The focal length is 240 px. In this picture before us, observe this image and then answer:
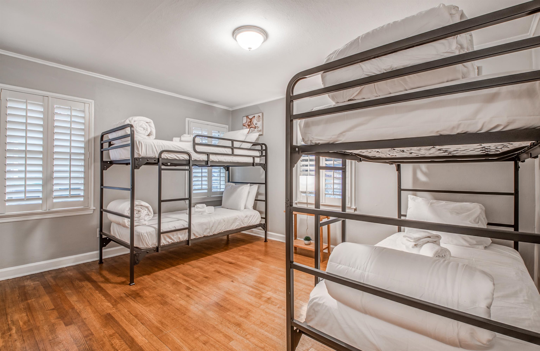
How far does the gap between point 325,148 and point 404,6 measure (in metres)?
1.61

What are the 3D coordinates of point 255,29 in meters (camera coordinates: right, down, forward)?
(-0.13, -1.34, 2.17)

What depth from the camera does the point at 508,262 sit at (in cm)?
175

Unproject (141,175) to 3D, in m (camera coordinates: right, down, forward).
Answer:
(-1.97, -0.01, 3.63)

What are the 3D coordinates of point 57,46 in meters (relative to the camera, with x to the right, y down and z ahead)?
(-2.27, -1.37, 2.53)

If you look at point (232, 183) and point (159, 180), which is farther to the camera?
point (232, 183)

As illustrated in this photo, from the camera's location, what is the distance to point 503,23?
6.98ft

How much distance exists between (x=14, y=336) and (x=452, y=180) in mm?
4136

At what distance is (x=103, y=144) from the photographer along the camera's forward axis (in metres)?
3.21

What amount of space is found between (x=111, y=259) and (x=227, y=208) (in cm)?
182

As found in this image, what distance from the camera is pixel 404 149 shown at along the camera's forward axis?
1.31 meters

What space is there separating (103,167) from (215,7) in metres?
2.49

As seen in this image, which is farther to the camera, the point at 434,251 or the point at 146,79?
the point at 146,79

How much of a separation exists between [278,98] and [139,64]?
2169mm

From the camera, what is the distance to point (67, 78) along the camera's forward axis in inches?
119

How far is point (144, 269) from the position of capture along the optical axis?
2930 mm

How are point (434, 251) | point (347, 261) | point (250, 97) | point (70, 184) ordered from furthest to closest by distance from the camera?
point (250, 97) → point (70, 184) → point (434, 251) → point (347, 261)

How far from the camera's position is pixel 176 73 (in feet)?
10.4

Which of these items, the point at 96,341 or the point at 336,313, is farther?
the point at 96,341

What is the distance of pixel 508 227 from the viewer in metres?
2.28

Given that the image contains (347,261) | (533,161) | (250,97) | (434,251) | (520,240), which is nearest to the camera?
(520,240)

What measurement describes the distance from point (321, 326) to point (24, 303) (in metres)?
2.70

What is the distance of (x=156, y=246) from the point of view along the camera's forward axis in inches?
111
